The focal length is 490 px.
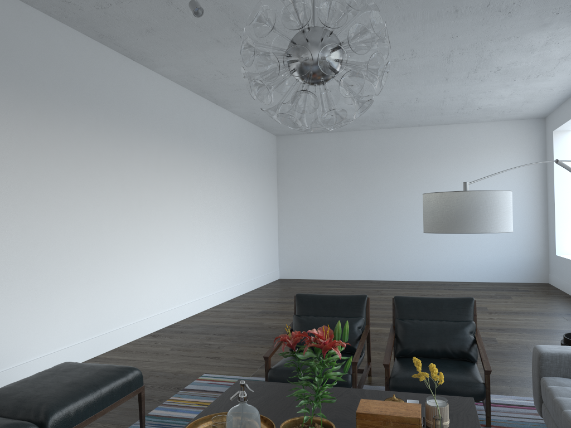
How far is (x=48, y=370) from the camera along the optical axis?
9.71 ft

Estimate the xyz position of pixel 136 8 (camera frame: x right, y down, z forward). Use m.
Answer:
(-1.30, -1.81, 4.34)

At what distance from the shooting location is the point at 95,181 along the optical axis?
5.05 m

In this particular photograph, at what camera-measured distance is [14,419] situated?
7.87 feet

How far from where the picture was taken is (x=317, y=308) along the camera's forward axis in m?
4.21

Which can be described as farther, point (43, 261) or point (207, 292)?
point (207, 292)

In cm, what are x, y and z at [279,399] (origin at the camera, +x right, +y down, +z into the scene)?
(-3, 97, 259)

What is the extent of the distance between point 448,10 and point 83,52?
3.52 meters

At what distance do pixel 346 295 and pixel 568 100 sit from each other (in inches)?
244

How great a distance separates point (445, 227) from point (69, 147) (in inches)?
146

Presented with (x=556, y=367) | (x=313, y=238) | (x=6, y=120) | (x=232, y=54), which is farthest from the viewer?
(x=313, y=238)

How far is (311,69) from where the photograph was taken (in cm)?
176

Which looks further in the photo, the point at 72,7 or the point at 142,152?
the point at 142,152

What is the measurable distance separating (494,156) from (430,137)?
1.31m

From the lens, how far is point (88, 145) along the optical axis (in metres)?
4.95

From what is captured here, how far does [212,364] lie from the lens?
4.64 m

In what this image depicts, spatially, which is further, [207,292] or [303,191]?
[303,191]

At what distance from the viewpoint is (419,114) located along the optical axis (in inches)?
358

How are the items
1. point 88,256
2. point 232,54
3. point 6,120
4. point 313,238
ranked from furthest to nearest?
1. point 313,238
2. point 232,54
3. point 88,256
4. point 6,120

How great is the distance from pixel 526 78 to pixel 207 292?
5.50m

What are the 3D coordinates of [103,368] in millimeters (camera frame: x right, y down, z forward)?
(-1092, 928, 2965)

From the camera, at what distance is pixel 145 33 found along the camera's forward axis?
4.92 metres

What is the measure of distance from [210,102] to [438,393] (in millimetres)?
5879
